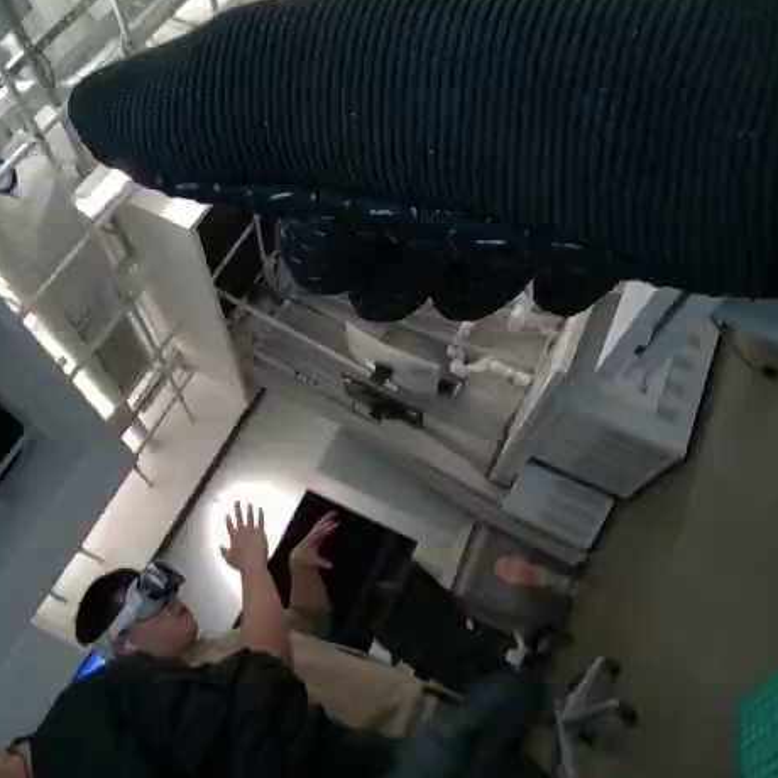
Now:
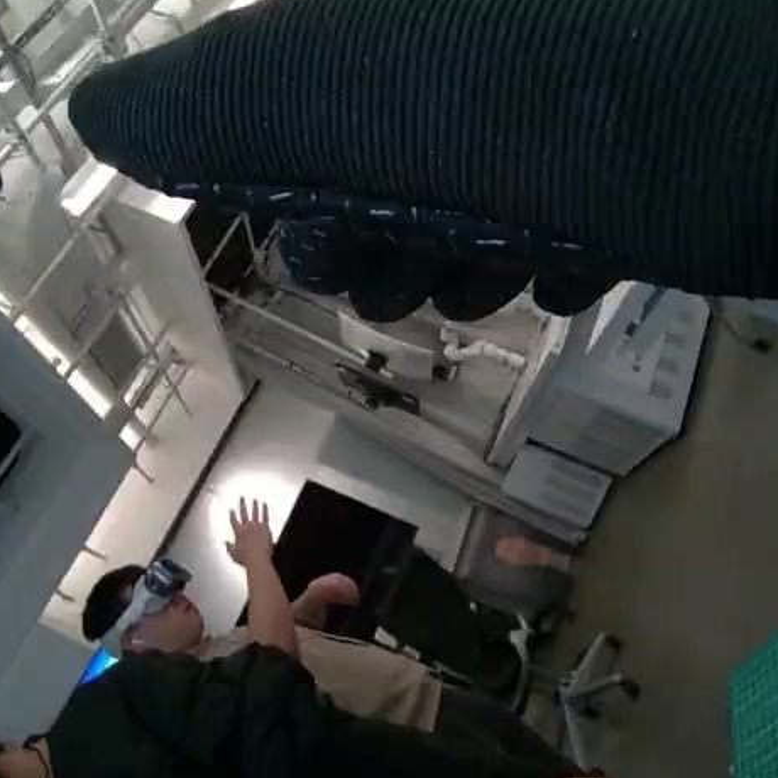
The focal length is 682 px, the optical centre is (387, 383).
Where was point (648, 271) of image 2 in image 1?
on the gripper
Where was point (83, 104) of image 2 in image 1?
on the gripper
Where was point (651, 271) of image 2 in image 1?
on the gripper
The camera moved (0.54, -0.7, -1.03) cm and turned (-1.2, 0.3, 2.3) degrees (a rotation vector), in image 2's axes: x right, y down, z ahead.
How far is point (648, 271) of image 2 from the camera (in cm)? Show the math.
Match in image 1: it moves with the camera, so can't triangulate
Estimated depth ≈ 8.2 cm
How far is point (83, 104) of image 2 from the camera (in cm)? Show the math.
Match in image 1: it moves with the camera, so can't triangulate
Estimated depth ≈ 9.7 cm
